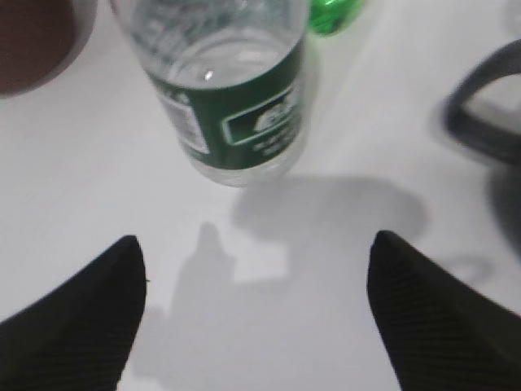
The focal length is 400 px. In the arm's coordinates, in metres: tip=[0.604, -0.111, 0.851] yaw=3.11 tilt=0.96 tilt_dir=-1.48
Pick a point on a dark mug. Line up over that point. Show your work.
Dark mug: pixel (485, 138)
Spot straight below the gripper: (267, 283)
Error right in the picture ≈ 0.085 m
Error up in the picture ≈ 0.052 m
Picture right, in the arm's axes = (cos(yaw), sin(yaw)) = (cos(3.11), sin(3.11)) = (-1.000, 0.032)
Picture up, in the arm's axes = (-sin(yaw), cos(yaw)) = (-0.032, -1.000)
Move = error right * picture right + error up * picture up = 0.085 * (-1.000, 0.032) + 0.052 * (-0.032, -1.000) = (-0.087, -0.049) m
Goal = tip + move = (0.604, -0.111) + (-0.087, -0.049) = (0.517, -0.160) m
Length of the move = sqrt((-0.087)^2 + (-0.049)^2) = 0.100 m
Already lined up (within 0.02 m)? 0.100 >= 0.02, so no
